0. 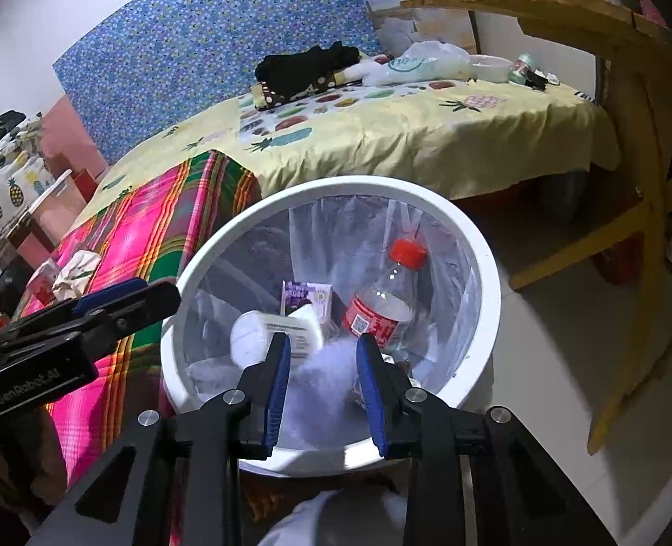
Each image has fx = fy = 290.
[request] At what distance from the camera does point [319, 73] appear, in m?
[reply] around 0.86 meters
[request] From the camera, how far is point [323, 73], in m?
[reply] around 0.87 meters
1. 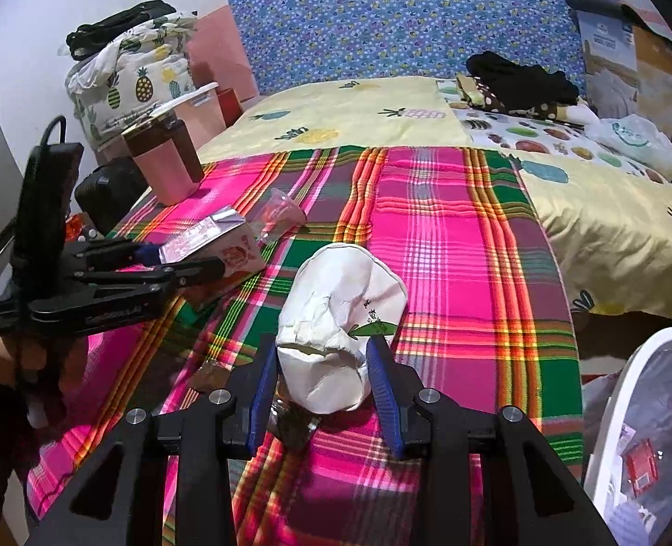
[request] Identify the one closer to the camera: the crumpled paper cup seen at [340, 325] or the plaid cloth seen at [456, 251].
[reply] the crumpled paper cup
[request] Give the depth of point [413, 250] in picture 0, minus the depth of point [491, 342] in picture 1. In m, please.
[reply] 0.09 meters
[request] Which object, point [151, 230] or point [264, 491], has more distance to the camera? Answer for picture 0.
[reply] point [151, 230]
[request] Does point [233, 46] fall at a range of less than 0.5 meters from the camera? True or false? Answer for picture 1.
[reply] false
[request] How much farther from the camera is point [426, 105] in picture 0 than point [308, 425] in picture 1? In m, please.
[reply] 0.45 meters
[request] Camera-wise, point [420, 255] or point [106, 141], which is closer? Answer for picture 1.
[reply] point [420, 255]
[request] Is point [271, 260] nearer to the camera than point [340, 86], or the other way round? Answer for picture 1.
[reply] point [271, 260]
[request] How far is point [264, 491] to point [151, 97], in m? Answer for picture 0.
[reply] around 1.62 meters
